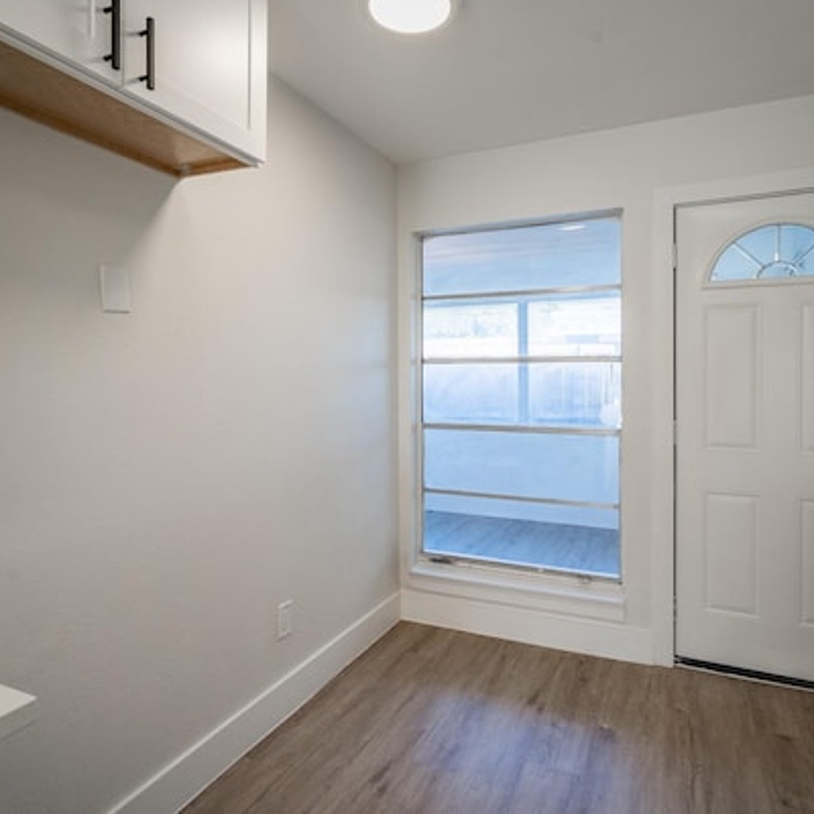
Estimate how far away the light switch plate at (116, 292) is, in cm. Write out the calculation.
Endpoints: (114, 265), (114, 313)
Real size ≈ 13.2 cm
Size in pixels = 313 - 265 = 48 px
Focal length ≈ 550 px
Distance = focal length × real size / size in pixels = 550 × 13.2 / 48 = 151.2 cm
